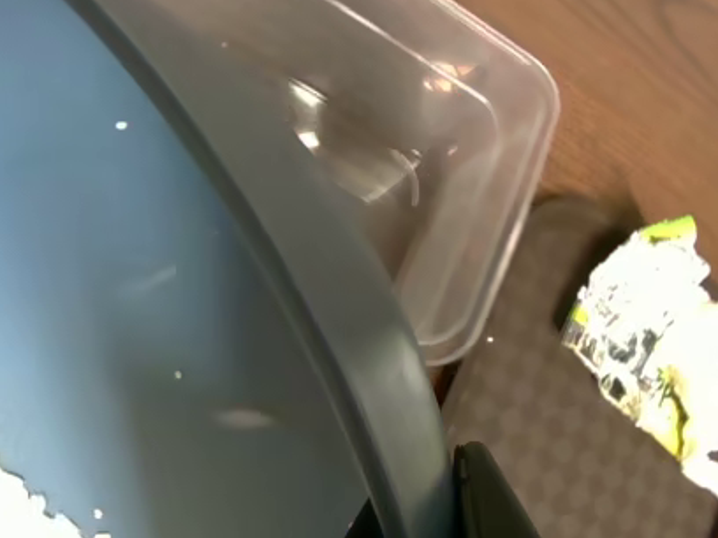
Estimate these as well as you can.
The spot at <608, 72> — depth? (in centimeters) around 36.0cm
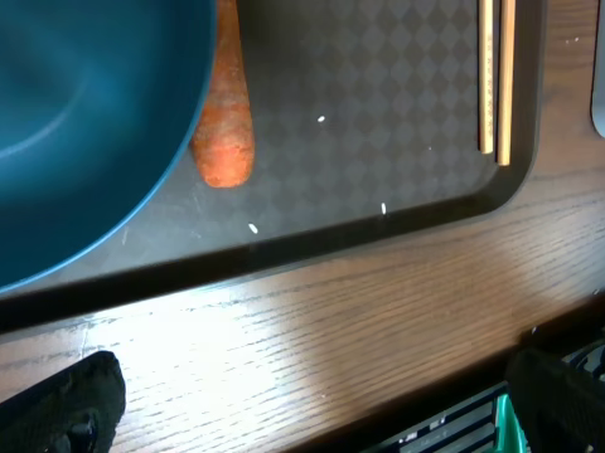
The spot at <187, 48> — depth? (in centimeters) around 15.1cm
